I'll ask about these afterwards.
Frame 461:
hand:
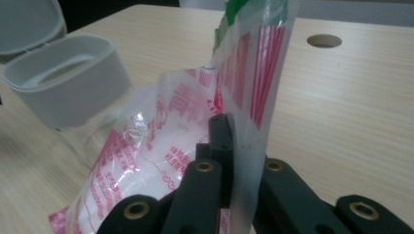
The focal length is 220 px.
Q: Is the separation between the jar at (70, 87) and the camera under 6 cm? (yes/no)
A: no
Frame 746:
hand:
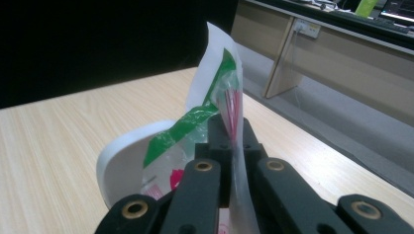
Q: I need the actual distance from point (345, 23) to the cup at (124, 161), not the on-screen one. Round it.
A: About 156 cm, straight-line.
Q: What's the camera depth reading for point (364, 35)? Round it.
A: The depth is 123 cm.
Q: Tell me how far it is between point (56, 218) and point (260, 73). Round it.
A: approx 220 cm
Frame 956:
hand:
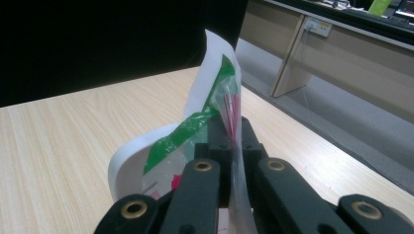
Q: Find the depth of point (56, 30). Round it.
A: I'd say 65 cm.
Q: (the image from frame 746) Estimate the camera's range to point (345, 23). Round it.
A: Close to 128 cm.
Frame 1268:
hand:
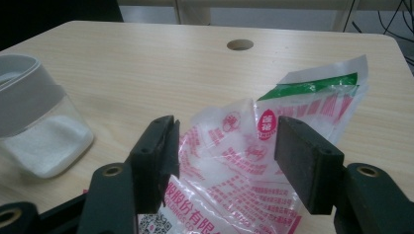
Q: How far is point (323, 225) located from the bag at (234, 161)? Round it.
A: Around 8 cm, point to point.
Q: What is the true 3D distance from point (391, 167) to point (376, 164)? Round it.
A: My estimate is 1 cm.
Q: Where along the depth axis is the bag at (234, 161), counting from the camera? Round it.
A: Estimated at 17 cm.
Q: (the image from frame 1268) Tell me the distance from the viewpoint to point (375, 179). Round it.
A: I'd estimate 6 cm.
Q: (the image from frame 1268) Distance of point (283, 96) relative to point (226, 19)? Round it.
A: About 230 cm, straight-line.
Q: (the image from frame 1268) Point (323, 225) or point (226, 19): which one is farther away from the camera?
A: Point (226, 19) lies farther out.
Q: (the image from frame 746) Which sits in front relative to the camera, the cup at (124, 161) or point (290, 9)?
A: Should be the cup at (124, 161).
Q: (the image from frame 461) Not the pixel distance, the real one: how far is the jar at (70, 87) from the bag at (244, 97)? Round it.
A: Roughly 13 cm.
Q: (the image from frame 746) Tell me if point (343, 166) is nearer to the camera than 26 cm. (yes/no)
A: no
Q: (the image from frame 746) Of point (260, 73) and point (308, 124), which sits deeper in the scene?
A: Point (260, 73) is the more distant one.
